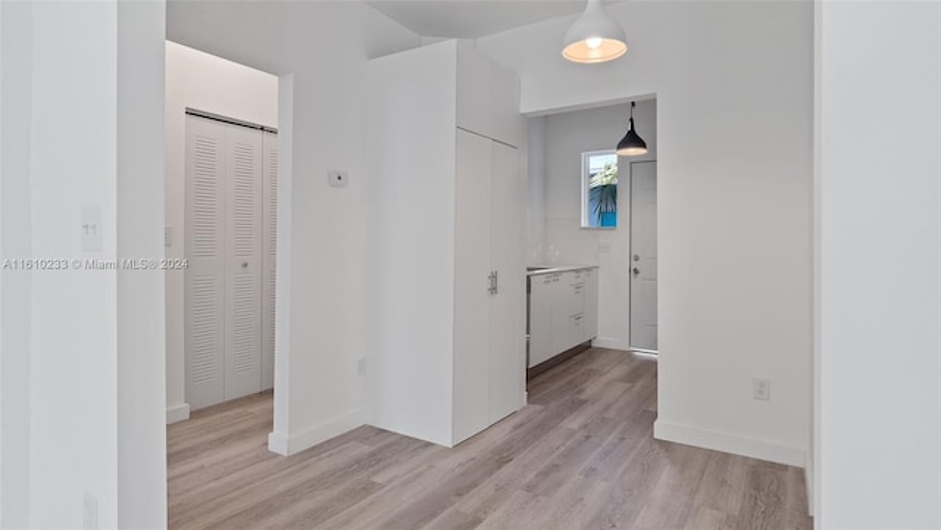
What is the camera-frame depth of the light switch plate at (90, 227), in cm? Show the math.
Edges: (91, 206), (92, 252)
Physical size across the line of sight ≈ 11.6 cm
Size in pixels = √((92 − 91)² + (252 − 206)²) = 46 px
Focal length ≈ 520 px
Depth = focal length × physical size / size in pixels = 520 × 11.6 / 46 = 131.1 cm
